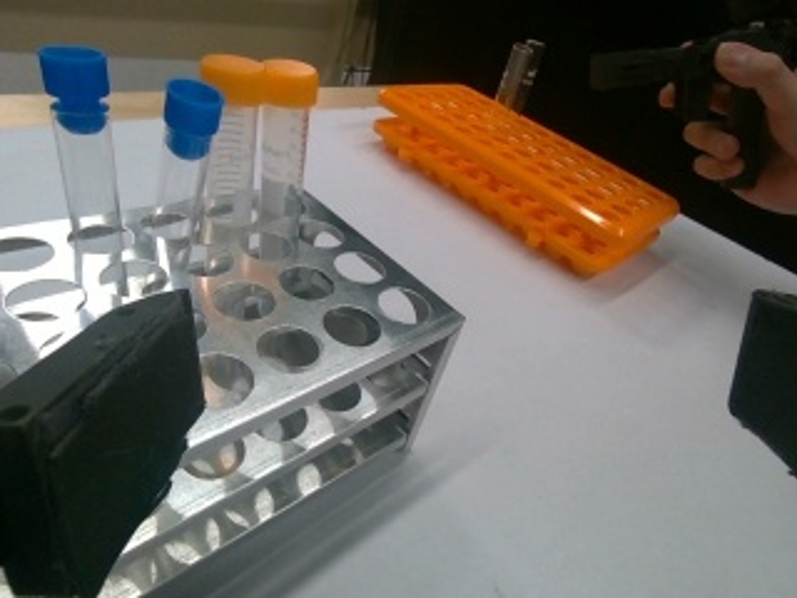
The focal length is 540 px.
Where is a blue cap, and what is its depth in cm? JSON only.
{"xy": [193, 105], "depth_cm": 15.3}
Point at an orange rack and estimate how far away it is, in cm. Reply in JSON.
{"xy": [581, 210], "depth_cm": 37.0}
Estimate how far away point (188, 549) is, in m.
0.157
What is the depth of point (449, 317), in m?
0.189
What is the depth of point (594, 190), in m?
0.402
